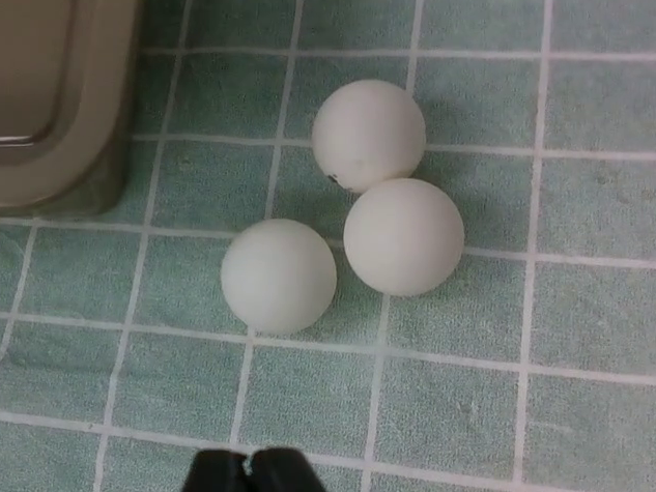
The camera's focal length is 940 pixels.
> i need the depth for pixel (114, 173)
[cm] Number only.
36.0
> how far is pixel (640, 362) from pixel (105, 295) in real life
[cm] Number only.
19.7
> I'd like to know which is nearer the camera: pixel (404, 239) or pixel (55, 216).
pixel (404, 239)
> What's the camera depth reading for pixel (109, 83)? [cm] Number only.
29.0
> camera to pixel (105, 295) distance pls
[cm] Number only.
36.6
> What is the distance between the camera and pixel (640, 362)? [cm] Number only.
33.2
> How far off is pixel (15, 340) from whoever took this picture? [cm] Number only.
36.4
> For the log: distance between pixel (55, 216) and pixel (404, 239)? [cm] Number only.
15.1
